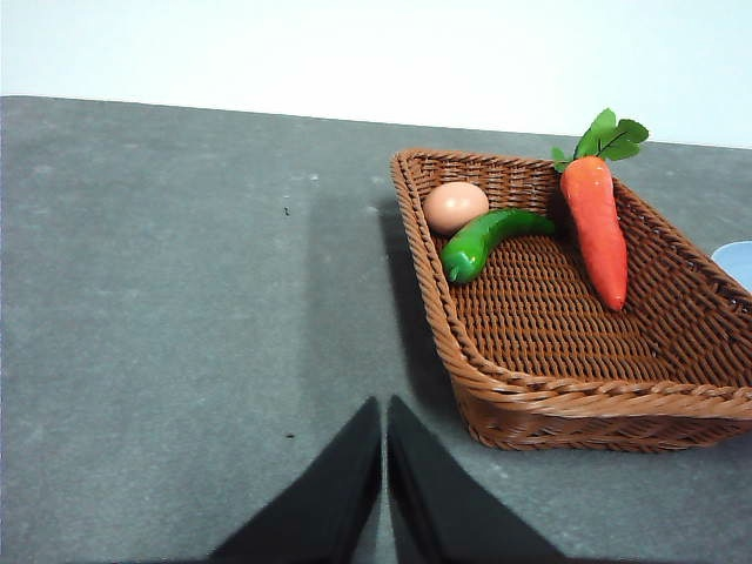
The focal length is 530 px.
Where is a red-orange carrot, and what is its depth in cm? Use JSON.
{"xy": [585, 179], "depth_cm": 43.2}
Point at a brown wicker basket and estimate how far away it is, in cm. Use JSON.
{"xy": [538, 334], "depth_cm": 35.3}
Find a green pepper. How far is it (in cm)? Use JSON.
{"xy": [465, 253], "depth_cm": 37.1}
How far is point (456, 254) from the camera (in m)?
0.370
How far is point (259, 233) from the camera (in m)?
0.445
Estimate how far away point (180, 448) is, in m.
0.260
